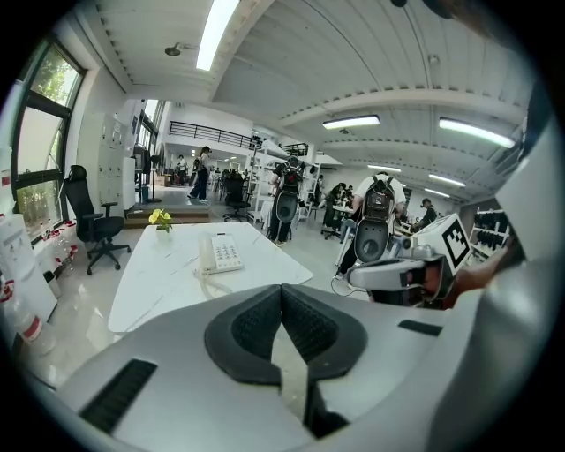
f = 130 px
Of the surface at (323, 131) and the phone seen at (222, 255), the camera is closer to the phone seen at (222, 255).
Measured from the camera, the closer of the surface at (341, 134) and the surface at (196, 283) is the surface at (196, 283).
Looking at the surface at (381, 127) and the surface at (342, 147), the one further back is the surface at (342, 147).
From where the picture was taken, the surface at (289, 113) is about 2.84 m away.
